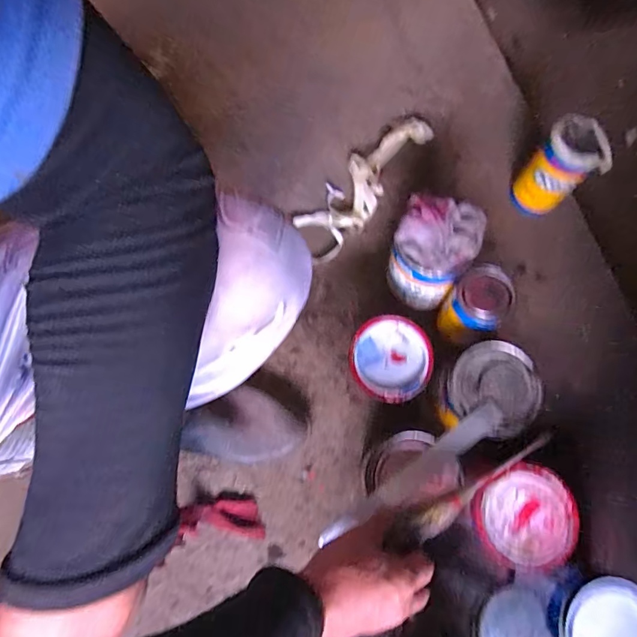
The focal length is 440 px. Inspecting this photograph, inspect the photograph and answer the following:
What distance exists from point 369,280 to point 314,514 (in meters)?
0.349

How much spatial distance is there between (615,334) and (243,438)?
0.532m

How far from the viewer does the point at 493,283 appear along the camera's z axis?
541mm

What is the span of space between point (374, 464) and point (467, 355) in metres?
0.166

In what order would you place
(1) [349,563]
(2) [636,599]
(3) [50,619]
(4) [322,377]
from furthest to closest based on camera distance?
(4) [322,377]
(2) [636,599]
(1) [349,563]
(3) [50,619]

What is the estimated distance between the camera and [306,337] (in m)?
0.669

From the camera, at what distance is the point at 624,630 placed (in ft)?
1.431

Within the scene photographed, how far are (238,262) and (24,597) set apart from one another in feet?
0.615

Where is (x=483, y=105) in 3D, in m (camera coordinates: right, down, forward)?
(0.291, -0.375, 0.782)

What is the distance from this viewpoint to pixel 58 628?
7.81 inches

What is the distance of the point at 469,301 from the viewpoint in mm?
541

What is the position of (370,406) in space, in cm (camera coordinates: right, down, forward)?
(7.5, 12.7, 63.5)

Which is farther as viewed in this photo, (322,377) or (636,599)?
(322,377)

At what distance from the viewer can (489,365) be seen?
511 millimetres

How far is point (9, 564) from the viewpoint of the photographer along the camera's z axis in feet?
0.640

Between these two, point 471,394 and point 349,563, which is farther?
point 471,394

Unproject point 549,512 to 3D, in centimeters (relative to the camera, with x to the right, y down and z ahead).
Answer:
(24.4, 20.5, 46.9)

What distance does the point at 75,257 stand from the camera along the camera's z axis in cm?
23.0

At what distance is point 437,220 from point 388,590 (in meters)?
0.396

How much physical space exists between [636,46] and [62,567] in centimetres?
121.3

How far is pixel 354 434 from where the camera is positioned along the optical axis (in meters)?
0.628

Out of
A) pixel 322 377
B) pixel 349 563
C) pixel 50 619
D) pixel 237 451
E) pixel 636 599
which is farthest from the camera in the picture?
pixel 322 377

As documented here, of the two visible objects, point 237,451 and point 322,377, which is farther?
point 322,377
